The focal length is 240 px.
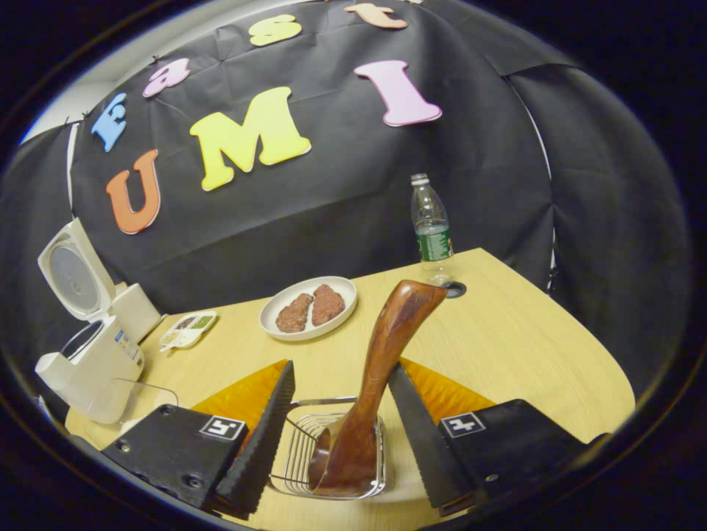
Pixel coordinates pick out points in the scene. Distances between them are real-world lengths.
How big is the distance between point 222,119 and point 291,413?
83.6cm

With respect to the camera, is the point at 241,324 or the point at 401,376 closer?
the point at 401,376

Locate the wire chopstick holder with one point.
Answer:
(306,456)

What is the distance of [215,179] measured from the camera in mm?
581

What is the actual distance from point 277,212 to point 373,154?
31.4cm

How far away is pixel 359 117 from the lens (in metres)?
0.530

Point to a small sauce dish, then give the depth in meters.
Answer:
(188, 330), 0.476 meters

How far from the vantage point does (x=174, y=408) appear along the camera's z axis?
58mm

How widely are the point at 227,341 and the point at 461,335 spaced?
1.405 feet

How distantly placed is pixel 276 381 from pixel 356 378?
7.35 inches

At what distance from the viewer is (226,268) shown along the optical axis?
0.664 meters

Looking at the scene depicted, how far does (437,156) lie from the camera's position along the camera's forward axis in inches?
22.37

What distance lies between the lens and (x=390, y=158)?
569 mm

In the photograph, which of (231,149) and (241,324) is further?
(231,149)

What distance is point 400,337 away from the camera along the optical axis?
114mm

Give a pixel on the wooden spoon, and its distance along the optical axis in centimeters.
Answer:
(379, 368), 12.0 centimeters

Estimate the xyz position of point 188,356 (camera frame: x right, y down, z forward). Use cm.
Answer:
(-34.4, 21.7, 37.7)

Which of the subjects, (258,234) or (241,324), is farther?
(258,234)

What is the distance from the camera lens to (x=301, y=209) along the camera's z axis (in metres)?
0.614

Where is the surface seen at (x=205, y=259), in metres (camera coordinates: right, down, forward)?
(-0.466, -0.025, 0.650)

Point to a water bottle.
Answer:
(433, 226)
